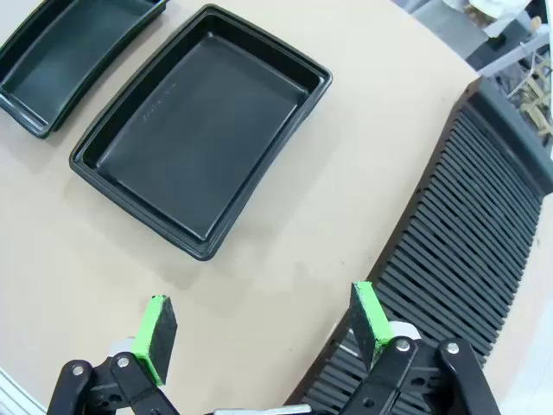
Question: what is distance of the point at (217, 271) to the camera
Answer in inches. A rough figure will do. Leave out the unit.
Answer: 10

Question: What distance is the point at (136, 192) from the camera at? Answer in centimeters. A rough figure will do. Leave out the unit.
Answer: 23

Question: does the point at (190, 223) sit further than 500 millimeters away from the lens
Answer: nope

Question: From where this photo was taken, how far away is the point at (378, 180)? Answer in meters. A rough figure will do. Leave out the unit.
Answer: 0.28

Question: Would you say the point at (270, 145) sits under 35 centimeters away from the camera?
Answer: yep

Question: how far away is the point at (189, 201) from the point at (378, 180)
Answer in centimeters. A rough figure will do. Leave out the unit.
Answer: 17

